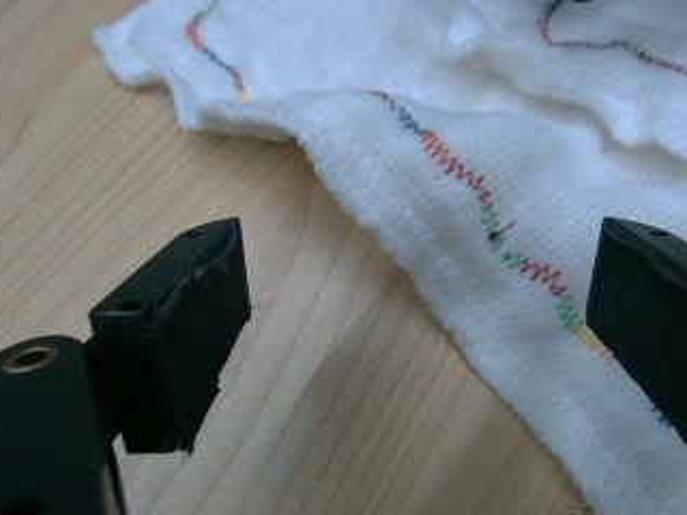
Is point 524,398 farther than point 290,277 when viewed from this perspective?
No

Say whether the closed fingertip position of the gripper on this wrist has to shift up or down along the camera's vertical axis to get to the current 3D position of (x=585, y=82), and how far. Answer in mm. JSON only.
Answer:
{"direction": "up", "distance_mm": 41}

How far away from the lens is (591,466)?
104 millimetres

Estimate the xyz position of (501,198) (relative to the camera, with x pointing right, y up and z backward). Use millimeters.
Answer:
(36, 13, -103)

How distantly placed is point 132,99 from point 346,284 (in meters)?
0.109

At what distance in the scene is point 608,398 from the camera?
0.356ft

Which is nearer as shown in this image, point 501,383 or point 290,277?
point 501,383

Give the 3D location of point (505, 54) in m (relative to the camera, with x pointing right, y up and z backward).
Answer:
(0.046, 0.057, -0.127)

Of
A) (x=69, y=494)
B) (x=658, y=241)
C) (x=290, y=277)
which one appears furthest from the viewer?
(x=290, y=277)

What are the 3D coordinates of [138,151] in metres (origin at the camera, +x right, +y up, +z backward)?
(-0.069, 0.036, -0.165)

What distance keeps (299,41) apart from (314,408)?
0.127 metres

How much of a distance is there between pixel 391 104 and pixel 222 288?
0.058 metres

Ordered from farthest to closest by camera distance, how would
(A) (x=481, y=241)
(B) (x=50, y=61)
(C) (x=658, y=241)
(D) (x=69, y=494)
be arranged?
(B) (x=50, y=61), (A) (x=481, y=241), (C) (x=658, y=241), (D) (x=69, y=494)

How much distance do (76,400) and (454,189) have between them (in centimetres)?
7.8

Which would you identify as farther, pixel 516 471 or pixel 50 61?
pixel 50 61

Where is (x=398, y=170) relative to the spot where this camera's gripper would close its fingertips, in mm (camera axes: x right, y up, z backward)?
(-3, 15, 4)

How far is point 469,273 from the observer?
104mm

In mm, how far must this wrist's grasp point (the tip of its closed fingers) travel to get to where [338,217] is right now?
40

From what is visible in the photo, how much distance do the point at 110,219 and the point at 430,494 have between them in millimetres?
126

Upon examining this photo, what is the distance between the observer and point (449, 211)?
10.2cm

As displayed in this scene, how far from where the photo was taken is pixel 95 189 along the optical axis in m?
0.162

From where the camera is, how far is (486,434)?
0.111 m

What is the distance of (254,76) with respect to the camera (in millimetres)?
169

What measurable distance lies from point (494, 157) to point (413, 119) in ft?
0.069

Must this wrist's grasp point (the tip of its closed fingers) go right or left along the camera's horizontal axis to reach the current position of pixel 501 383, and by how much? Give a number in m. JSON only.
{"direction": "right", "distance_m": 0.025}

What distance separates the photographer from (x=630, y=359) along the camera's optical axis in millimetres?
75

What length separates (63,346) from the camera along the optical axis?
2.92 inches
